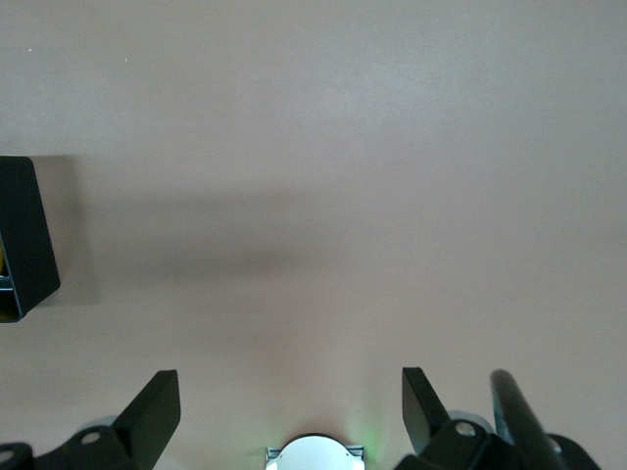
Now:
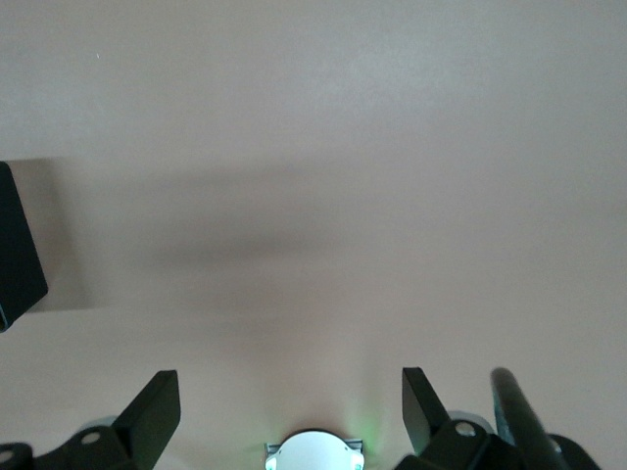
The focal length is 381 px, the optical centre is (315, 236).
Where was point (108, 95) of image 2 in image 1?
[132, 96]
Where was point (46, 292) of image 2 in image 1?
[58, 285]
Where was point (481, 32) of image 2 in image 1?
[488, 50]
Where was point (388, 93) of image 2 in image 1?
[399, 104]
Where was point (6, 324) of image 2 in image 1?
[20, 313]
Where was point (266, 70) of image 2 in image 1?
[285, 78]
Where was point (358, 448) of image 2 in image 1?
[359, 456]
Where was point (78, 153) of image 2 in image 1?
[100, 151]
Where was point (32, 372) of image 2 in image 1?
[37, 368]
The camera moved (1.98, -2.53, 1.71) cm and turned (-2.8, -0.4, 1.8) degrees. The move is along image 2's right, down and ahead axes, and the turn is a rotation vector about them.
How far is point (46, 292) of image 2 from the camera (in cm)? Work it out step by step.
In image 1: (58, 285)
Lens distortion: small
Corrected for the turn = (58, 285) rotated by (2.8, 0.4, -1.8) degrees = (65, 274)
Disparity in x = 65 − 46 = 19 px
Pixels from centre = 65 − 315 = -250 px
Depth = (focal length × move right − pixels from centre × move ahead) / disparity = (381 × 1.98 − (-250) × 1.71) / 19 = (754.38 − (-427.5)) / 19 = 1181.88 / 19 = 62.2 cm
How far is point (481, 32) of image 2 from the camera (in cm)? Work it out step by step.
In image 1: (488, 50)
Lens distortion: small
Corrected for the turn = (488, 50) rotated by (2.8, 0.4, -1.8) degrees = (489, 20)
Disparity in y = 20 − 32 = -12 px
Pixels from centre = 20 − 236 = -216 px
Depth = (focal length × move down − pixels from centre × move ahead) / disparity = (381 × (-2.53) − (-216) × 1.71) / (-12) = (-963.93 − (-369.36)) / (-12) = -594.57 / (-12) = 49.5 cm
